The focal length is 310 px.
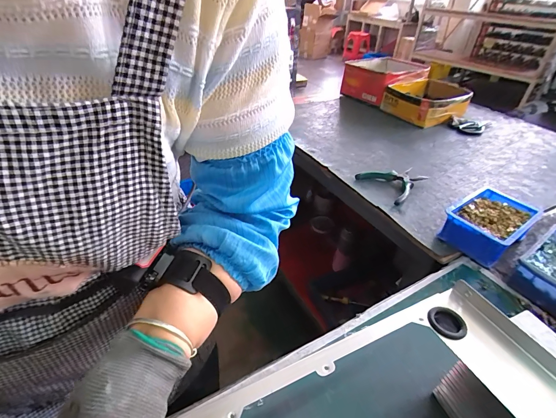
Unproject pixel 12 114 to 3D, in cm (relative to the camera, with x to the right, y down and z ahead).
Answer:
(-12.5, -4.5, 14.5)

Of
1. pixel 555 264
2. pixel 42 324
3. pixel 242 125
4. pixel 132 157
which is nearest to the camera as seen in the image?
pixel 132 157

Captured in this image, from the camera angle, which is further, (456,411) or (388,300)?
(388,300)

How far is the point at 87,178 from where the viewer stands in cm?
17.3

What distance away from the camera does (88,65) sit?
151 millimetres

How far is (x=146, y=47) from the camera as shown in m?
0.16

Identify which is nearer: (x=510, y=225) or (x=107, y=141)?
(x=107, y=141)

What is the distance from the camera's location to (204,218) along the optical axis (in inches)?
11.96

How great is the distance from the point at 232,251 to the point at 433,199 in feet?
1.56

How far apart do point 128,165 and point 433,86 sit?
1066 millimetres

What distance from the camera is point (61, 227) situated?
0.583 feet

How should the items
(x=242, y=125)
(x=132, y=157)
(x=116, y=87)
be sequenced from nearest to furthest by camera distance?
1. (x=116, y=87)
2. (x=132, y=157)
3. (x=242, y=125)

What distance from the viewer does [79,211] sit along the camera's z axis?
0.18 metres

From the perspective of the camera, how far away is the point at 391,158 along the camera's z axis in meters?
0.77

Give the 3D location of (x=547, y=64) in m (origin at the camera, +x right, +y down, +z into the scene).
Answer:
(1.841, -0.985, 2.099)

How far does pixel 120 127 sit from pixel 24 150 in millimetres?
46

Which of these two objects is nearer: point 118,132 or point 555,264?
point 118,132

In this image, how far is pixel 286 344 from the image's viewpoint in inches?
42.76

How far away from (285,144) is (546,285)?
39.3 centimetres

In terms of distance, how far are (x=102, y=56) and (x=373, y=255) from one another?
3.370 ft

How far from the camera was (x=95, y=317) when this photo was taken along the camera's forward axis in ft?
0.95

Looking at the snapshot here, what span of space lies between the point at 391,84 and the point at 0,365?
1045 millimetres

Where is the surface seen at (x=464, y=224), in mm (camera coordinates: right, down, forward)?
(289, 25, 478)
